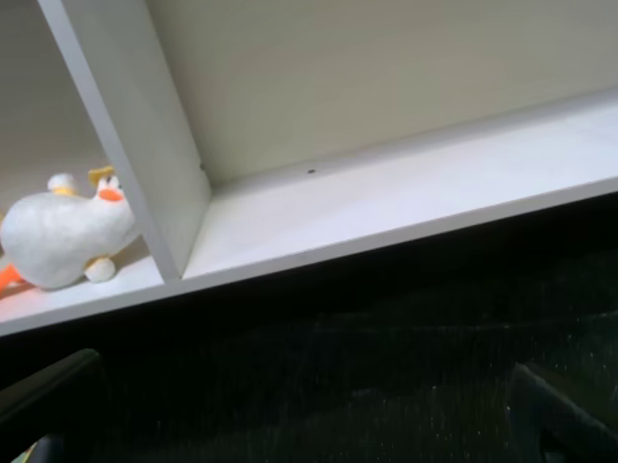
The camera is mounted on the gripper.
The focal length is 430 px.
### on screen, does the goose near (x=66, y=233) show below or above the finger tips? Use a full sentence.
In the frame, the goose near (x=66, y=233) is above the finger tips.

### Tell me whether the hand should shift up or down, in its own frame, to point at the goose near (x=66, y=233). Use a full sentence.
In the gripper frame, pointing straight at the goose near (x=66, y=233) requires the gripper to move down.

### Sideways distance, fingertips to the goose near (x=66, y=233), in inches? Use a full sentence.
To be in line with the goose near (x=66, y=233), the fingertips should slide 7 in to the left.

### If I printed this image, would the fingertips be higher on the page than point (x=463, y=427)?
Yes.

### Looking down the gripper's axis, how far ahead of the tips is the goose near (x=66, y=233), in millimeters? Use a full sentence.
The gripper's remaining advance to be level with the goose near (x=66, y=233) is 205 mm.

